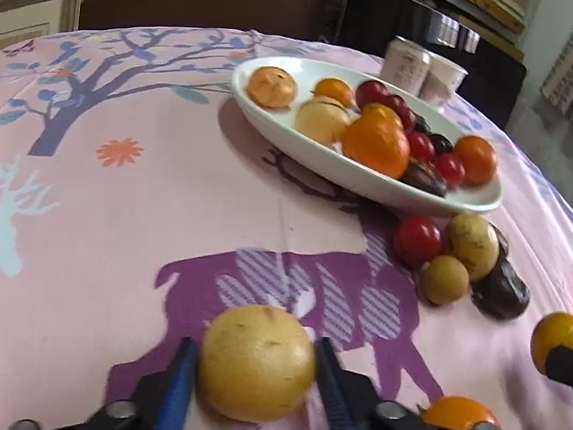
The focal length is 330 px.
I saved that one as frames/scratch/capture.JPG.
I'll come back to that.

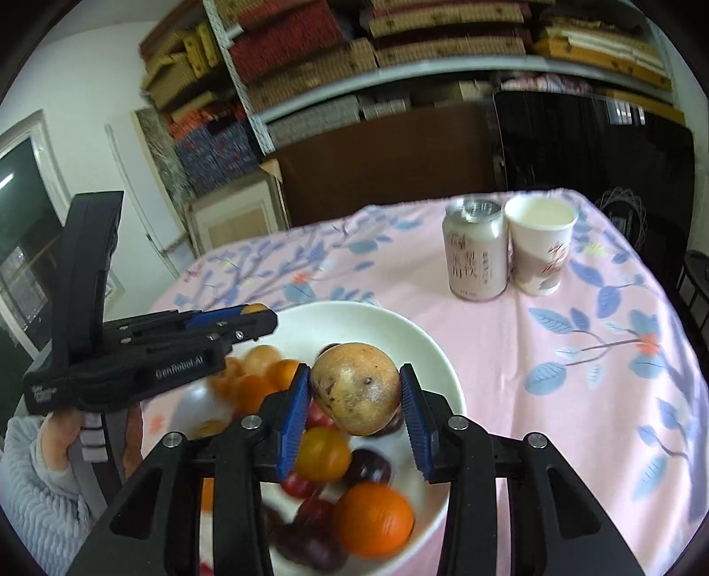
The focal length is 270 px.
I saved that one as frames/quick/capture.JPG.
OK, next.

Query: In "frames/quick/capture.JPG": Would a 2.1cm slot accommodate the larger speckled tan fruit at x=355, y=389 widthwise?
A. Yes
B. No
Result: B.
